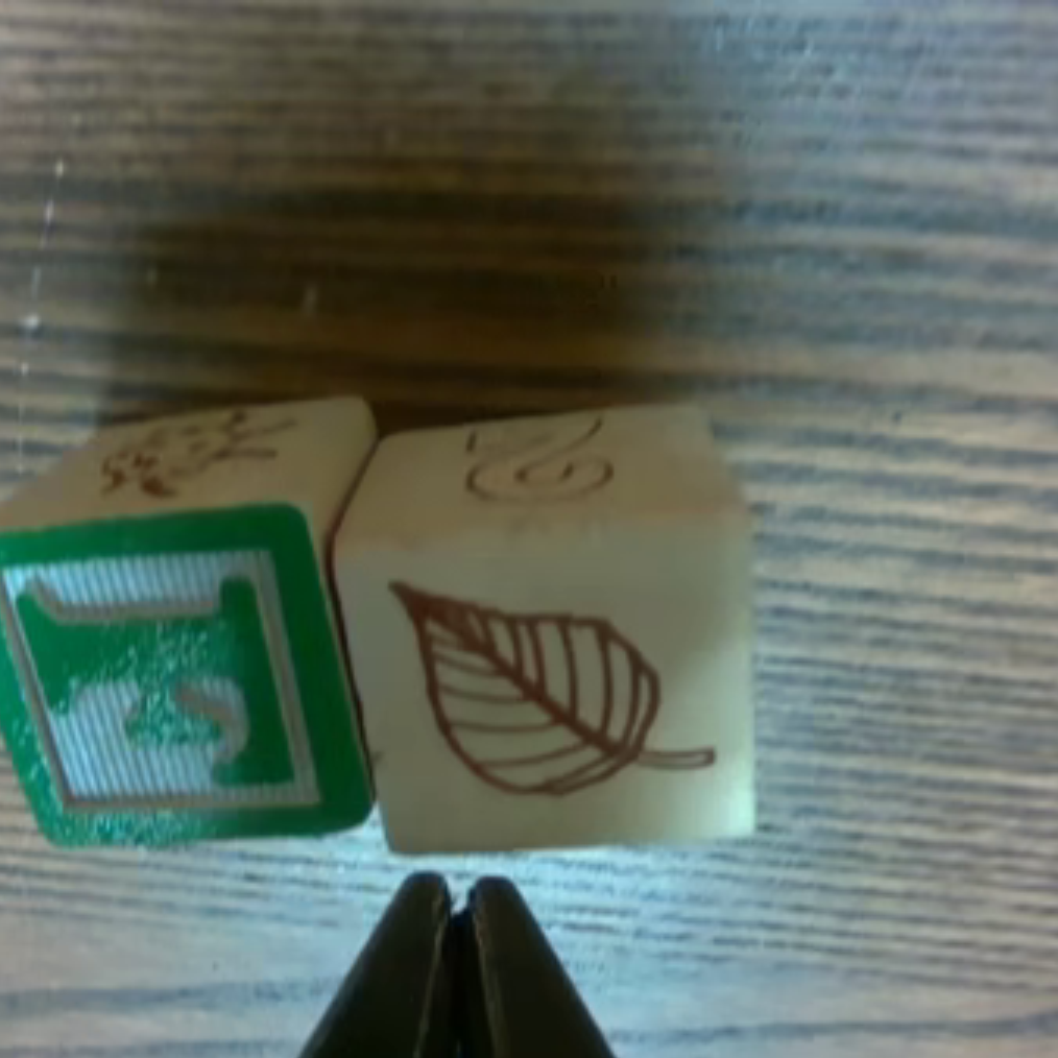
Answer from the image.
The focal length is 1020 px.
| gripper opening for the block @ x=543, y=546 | 1 inch. |
